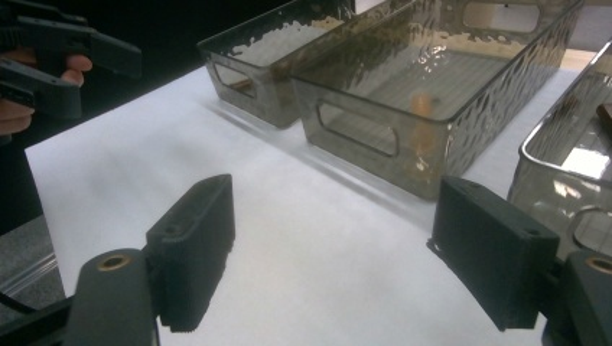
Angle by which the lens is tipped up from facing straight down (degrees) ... 48°
